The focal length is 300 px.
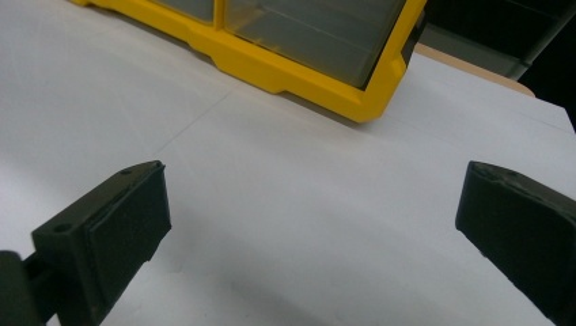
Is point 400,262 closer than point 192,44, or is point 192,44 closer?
point 400,262

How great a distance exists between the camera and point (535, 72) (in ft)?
4.035

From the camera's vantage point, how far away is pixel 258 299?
12.4 centimetres

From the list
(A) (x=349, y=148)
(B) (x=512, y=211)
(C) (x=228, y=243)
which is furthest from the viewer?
(A) (x=349, y=148)

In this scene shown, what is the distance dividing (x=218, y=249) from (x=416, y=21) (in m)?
0.155

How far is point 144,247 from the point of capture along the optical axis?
0.074 metres

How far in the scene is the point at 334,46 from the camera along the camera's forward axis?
0.635ft

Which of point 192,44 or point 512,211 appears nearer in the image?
point 512,211

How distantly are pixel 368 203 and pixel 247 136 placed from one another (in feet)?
0.276

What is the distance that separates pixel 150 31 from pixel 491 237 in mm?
275

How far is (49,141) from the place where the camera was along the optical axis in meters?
0.155

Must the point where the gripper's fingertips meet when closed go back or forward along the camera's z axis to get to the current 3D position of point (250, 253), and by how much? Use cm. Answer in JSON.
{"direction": "forward", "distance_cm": 2.4}

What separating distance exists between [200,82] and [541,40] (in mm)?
1531

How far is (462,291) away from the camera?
0.474ft

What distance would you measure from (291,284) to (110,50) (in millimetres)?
213

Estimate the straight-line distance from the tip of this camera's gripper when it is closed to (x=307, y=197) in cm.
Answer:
5.4

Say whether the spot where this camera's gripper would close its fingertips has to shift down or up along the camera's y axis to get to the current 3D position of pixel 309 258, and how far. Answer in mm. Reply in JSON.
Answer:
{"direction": "down", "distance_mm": 39}

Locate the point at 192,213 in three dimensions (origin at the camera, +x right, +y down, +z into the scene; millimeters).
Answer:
(-46, 25, 144)

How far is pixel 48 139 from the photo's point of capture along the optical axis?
156 millimetres

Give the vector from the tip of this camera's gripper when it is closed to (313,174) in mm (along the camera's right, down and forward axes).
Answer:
(7, 1, 65)

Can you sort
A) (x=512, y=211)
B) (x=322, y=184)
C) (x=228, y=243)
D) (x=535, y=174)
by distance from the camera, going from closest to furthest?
(x=512, y=211), (x=228, y=243), (x=322, y=184), (x=535, y=174)

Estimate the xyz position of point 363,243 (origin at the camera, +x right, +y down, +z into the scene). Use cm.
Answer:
(3.9, 4.2, 15.2)

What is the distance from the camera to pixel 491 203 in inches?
3.10

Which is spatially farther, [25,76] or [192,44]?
[192,44]

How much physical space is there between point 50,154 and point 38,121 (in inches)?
1.09

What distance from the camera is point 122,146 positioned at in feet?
0.535

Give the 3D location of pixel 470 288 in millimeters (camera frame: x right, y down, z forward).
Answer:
(92, 63, 146)
